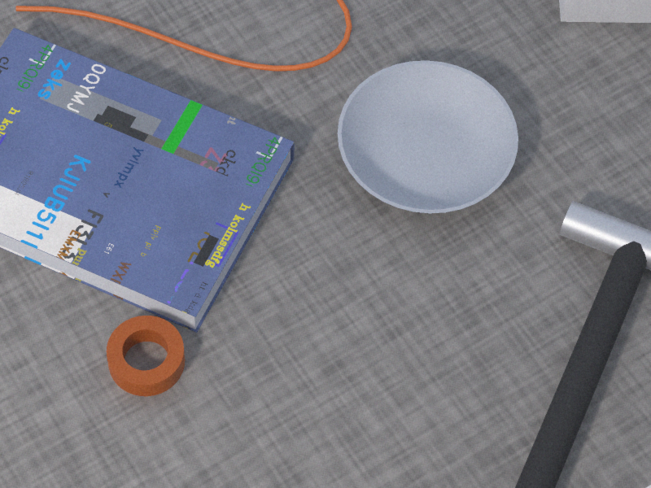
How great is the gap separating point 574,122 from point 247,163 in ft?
0.844

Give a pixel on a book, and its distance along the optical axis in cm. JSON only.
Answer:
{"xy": [127, 180], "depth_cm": 138.5}

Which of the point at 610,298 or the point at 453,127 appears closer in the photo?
the point at 610,298

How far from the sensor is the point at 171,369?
1318mm

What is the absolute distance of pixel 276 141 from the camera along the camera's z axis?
1405mm

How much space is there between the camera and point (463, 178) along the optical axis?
1.418m

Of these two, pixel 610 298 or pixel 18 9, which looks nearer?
pixel 610 298

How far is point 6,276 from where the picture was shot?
1.372 meters

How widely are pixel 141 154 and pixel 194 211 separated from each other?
0.064 meters

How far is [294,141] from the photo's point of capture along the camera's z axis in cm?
140.6

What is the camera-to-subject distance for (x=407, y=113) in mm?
1445

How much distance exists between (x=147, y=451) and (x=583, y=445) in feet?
0.997

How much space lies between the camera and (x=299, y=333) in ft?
4.448

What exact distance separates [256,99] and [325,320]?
7.77 inches

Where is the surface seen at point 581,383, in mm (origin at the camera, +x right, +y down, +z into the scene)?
(178, 97, 1314)

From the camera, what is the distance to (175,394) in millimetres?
1329

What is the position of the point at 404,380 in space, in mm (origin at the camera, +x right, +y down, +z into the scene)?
(56, 97, 1340)
